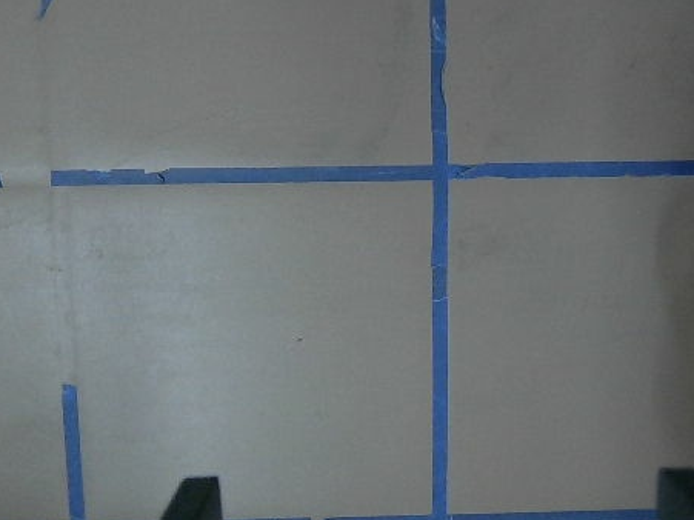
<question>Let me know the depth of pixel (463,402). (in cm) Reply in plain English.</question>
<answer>Along the camera's viewing axis, pixel (463,402) is 48.3 centimeters out.</answer>
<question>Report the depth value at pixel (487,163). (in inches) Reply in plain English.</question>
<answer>The depth of pixel (487,163) is 18.0 inches.</answer>
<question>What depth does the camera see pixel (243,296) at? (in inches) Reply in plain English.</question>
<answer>The camera is separated from pixel (243,296) by 18.6 inches.</answer>
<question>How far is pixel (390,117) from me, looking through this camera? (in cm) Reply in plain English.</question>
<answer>The distance from the camera to pixel (390,117) is 45.3 centimeters.</answer>
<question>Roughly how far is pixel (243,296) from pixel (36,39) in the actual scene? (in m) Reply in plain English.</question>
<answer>The Euclidean distance from pixel (243,296) to pixel (36,39) measures 0.207 meters.</answer>
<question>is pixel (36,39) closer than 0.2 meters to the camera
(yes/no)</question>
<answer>no</answer>
